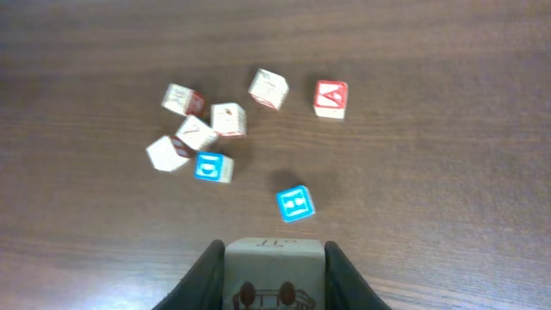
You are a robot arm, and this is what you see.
For this image, is the spot at pixel column 427, row 22 less than 20 centimeters away from the camera? no
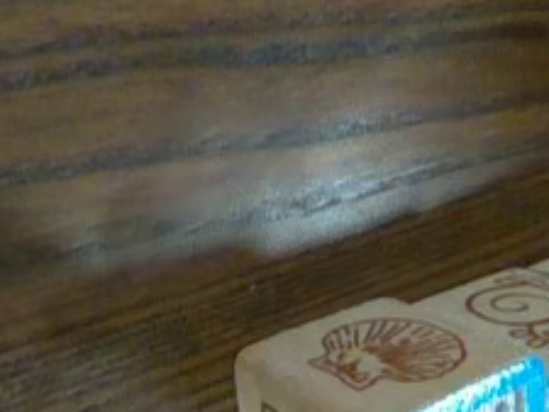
For this image, is the spot at pixel column 203, row 281 less than 8.3 centimeters away from the camera? no
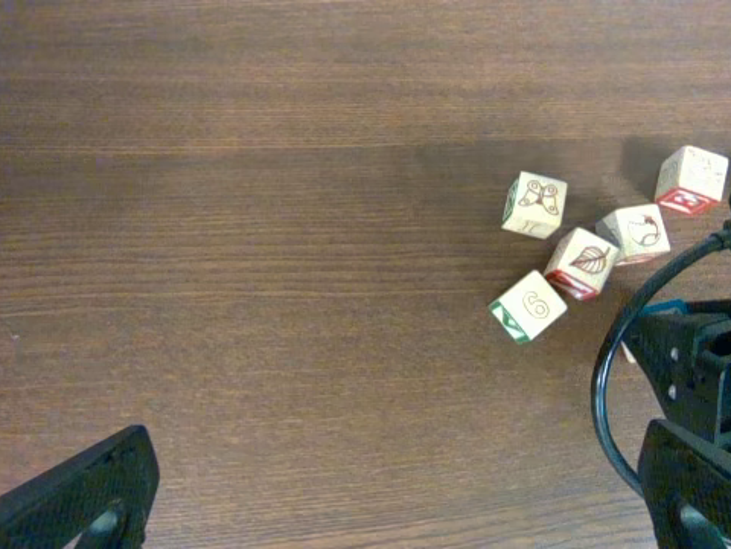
For this image, is the spot at pixel column 194, row 118 less than 60 centimeters away from the camera? yes
